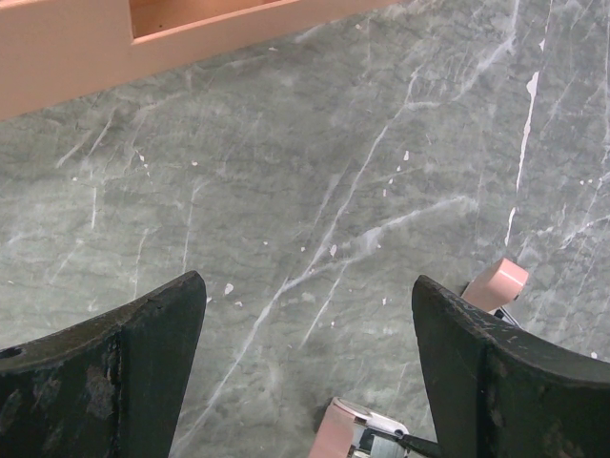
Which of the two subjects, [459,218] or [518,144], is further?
[518,144]

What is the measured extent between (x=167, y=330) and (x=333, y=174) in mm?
165

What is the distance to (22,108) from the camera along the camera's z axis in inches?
7.79

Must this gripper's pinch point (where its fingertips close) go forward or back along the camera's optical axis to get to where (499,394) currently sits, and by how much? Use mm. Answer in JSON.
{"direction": "back", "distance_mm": 76}

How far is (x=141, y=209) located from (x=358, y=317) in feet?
0.47

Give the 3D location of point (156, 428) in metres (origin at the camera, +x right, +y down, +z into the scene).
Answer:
(-0.039, 0.052, 0.108)

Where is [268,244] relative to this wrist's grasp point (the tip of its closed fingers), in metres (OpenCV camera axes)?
(-0.022, -0.009, 0.092)

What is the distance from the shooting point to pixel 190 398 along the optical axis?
0.735ft

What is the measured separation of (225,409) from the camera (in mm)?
230

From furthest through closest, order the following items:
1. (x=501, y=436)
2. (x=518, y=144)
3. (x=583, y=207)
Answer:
1. (x=583, y=207)
2. (x=518, y=144)
3. (x=501, y=436)

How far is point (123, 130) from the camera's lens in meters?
0.22

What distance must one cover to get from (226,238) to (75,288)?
7.8 cm

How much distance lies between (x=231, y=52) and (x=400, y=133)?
11.8 centimetres

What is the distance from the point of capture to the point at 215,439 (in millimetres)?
228

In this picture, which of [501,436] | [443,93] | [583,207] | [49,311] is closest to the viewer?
[501,436]

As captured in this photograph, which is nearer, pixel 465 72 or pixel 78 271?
pixel 78 271

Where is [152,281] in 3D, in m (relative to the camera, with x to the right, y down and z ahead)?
(-0.080, 0.028, 0.220)

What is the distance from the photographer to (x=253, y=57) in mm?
242

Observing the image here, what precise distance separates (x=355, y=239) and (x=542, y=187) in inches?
6.72

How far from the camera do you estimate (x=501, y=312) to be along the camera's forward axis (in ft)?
0.90

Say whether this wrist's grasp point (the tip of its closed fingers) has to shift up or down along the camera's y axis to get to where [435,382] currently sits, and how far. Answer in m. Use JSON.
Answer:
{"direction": "down", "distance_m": 0.025}

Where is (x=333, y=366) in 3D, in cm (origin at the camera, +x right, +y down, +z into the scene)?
(1.8, 8.5, 25.2)

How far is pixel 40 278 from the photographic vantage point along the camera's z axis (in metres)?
0.20

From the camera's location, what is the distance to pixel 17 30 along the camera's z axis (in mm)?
148

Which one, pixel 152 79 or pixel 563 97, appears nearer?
pixel 152 79

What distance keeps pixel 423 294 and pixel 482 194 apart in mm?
197

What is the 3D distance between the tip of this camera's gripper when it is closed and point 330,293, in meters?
0.11
